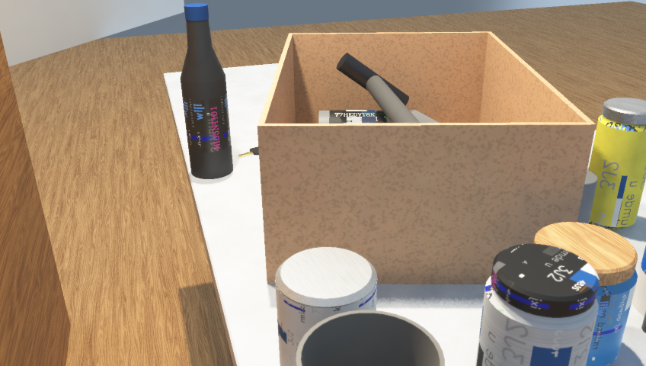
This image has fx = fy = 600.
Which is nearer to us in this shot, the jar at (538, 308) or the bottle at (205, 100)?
That would be the jar.

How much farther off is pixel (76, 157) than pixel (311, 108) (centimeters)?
That's about 161.3 centimeters.

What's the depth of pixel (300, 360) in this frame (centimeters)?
It's about 35.7 centimeters away.

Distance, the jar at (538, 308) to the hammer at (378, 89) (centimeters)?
47.8 centimeters or so.

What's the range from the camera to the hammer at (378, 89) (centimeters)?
I'd estimate 78.1 centimeters.

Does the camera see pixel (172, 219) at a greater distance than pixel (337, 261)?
Yes.

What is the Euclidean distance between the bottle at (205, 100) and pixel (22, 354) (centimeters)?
Somewhere around 60.7 centimeters.

